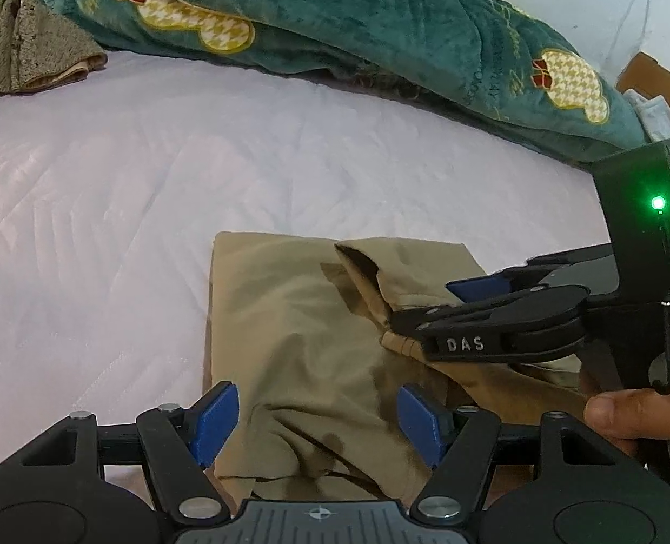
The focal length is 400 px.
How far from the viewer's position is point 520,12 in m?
0.789

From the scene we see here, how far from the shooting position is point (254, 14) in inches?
21.75

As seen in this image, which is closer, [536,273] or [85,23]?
[536,273]

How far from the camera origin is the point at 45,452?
2.64 inches

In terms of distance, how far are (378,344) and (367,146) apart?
15.04 inches

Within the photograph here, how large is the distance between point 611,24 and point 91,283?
1.802m

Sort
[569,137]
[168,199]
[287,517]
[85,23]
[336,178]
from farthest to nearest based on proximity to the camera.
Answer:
[569,137] → [85,23] → [336,178] → [168,199] → [287,517]

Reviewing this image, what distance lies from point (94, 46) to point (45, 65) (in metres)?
0.102

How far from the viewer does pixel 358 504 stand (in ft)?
0.196

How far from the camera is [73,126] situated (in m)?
0.391

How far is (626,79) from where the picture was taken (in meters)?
1.191

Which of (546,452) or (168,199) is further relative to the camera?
(168,199)

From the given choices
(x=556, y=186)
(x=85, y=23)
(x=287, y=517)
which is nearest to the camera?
(x=287, y=517)

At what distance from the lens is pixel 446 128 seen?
75.0 centimetres

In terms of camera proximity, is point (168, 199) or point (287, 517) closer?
point (287, 517)

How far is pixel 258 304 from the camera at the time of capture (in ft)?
0.826

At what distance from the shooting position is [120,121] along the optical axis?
0.425 meters

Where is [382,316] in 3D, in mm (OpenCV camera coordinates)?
(32, 30, 271)

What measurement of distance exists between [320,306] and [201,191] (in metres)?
0.191

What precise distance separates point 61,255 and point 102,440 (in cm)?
24.8

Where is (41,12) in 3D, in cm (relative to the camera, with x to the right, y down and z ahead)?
(-44.3, -41.0, 40.1)

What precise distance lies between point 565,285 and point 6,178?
0.466 meters

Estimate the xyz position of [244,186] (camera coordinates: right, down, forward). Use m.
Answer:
(-0.091, -0.088, 0.401)
